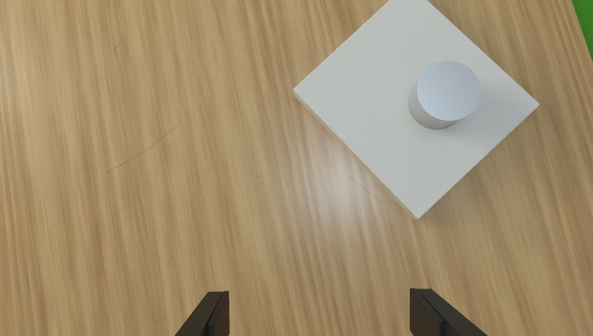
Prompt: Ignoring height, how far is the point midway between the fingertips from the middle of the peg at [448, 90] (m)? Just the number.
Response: 0.122

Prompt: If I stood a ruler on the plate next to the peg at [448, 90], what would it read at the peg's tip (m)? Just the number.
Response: 0.022

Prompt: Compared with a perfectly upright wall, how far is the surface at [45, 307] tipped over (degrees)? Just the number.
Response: 90

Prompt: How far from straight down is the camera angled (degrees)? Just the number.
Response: 8

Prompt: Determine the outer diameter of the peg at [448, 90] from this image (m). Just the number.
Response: 0.033

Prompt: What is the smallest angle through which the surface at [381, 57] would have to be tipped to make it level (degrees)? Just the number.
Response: 0

